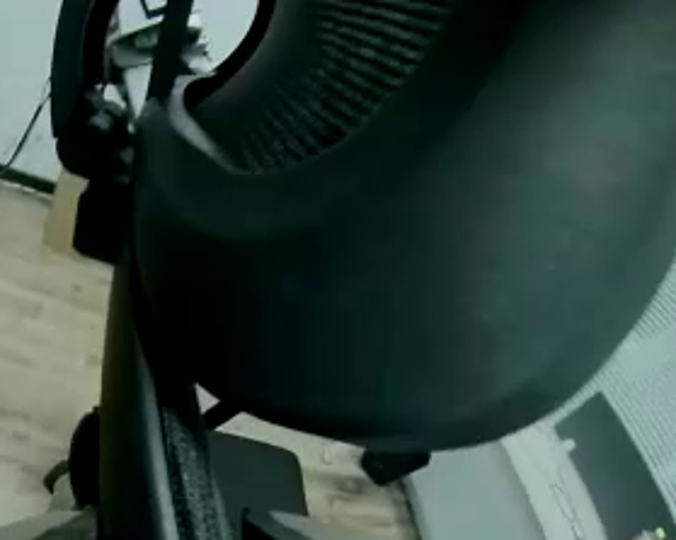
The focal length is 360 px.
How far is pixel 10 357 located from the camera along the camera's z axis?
0.850m

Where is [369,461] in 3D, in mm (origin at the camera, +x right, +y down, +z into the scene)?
(199, 888, 1687)

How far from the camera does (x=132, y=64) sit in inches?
11.89

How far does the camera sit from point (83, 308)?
123.9cm

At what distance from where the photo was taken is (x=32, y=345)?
0.946 meters

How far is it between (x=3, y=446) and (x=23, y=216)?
1.276m

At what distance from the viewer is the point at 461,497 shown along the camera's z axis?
1619 mm

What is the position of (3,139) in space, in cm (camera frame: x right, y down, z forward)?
(-168.6, -82.0, 139.4)

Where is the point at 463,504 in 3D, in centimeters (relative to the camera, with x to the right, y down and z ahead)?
(66.0, 102.7, 159.5)

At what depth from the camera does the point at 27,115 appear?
140.6cm

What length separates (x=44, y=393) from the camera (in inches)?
33.76

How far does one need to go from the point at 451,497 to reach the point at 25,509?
178.1 centimetres

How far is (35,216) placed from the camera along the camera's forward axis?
4.721 ft

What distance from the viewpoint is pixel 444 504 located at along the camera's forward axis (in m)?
1.651
